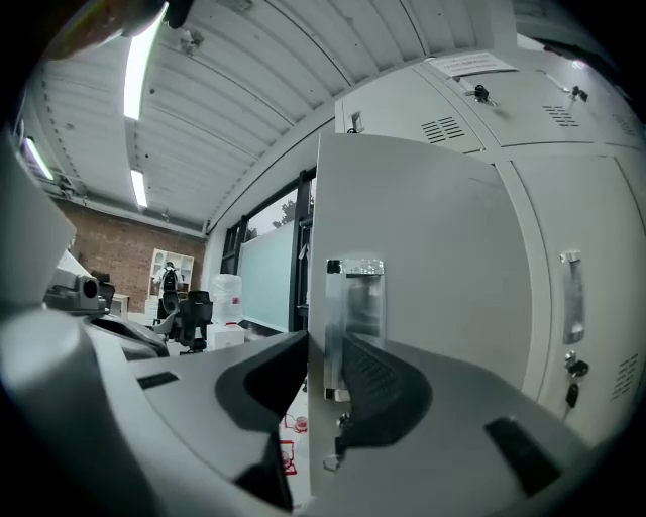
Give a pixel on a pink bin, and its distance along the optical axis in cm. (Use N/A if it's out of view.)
N/A
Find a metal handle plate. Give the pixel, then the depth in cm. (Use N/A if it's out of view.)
(355,303), 11 cm
